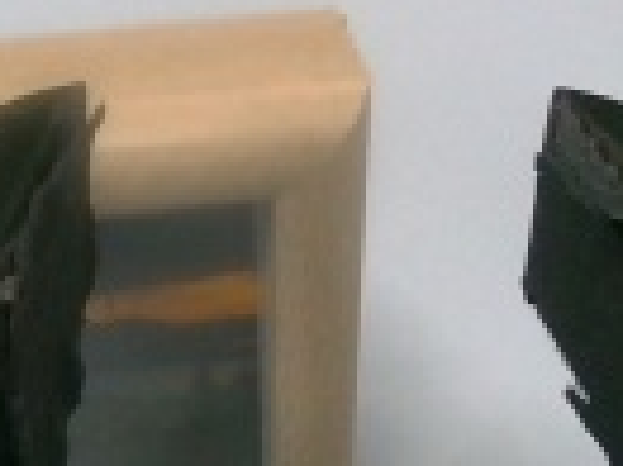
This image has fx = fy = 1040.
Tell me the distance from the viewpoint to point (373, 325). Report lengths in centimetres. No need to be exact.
approx. 27cm
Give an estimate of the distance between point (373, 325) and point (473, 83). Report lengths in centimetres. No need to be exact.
approx. 11cm
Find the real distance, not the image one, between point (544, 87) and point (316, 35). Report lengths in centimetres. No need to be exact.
approx. 21cm
